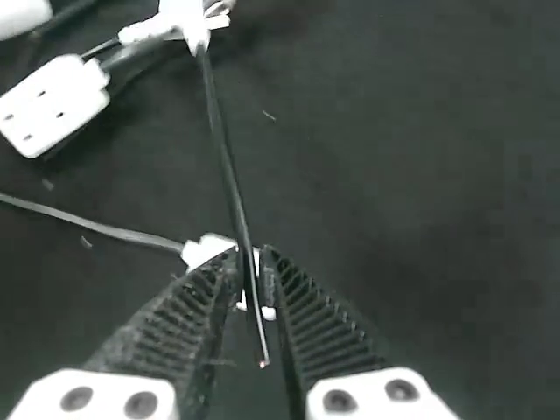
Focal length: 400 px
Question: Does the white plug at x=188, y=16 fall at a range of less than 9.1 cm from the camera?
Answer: No.

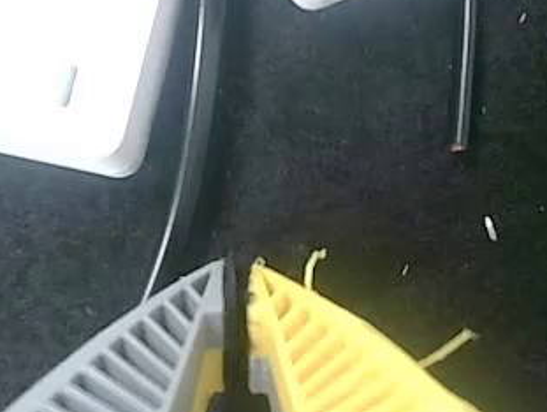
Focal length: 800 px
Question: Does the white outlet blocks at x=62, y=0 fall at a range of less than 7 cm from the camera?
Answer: No.

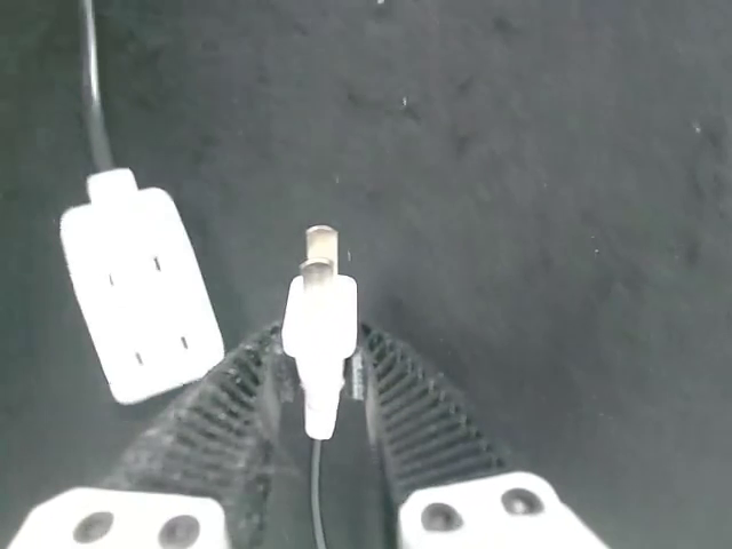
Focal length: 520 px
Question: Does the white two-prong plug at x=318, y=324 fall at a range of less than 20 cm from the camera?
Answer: Yes.

